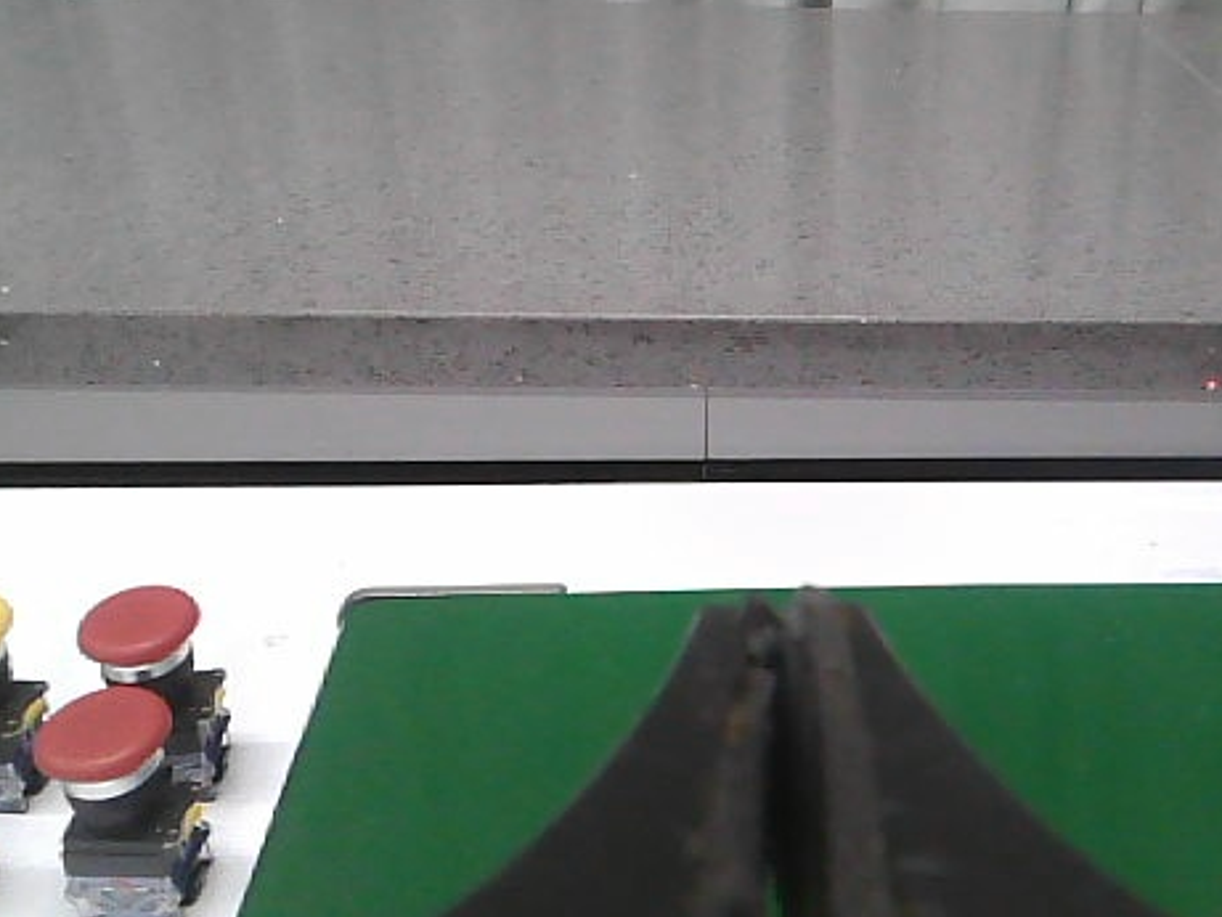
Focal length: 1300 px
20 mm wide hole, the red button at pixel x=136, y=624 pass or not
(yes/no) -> No
